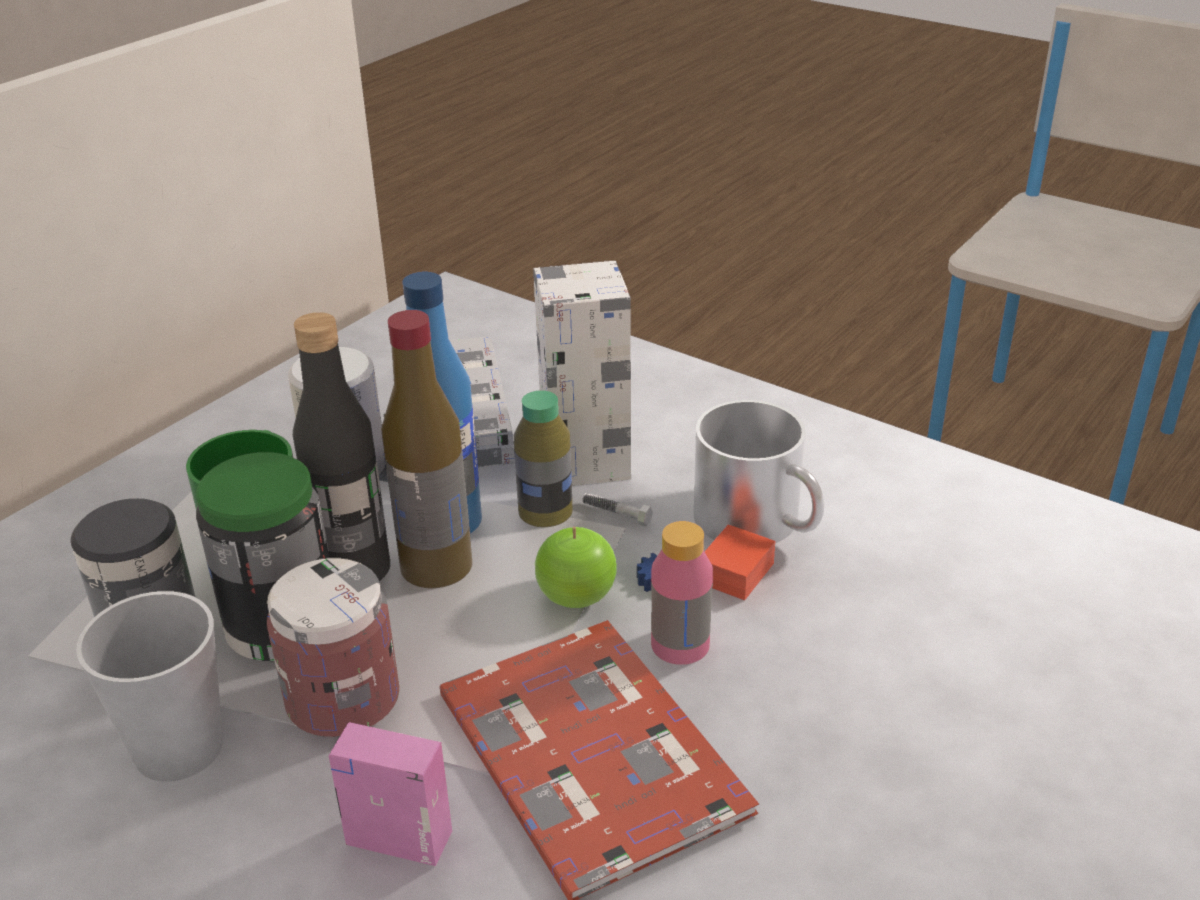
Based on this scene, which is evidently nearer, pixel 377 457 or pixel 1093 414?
pixel 377 457

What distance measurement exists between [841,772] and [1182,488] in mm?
2038

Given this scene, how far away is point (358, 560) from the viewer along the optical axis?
103.6 cm

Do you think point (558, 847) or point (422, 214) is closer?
point (558, 847)

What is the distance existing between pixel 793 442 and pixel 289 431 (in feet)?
1.592

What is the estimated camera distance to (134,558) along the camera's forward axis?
36.35 inches

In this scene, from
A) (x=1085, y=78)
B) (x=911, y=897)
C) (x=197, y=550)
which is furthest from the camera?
(x=1085, y=78)

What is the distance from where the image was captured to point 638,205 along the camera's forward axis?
383.8cm

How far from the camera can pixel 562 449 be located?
1.078 metres

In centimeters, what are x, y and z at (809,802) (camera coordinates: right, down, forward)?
(14.0, 23.6, 86.8)

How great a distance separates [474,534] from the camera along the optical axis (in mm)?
1109

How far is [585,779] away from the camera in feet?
2.861

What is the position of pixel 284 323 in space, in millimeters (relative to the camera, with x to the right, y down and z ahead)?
(-364, -146, 1498)

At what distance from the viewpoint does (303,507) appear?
0.931 metres

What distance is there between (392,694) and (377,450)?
295 mm

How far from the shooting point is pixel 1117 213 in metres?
2.654

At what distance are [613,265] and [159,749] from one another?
0.533 meters
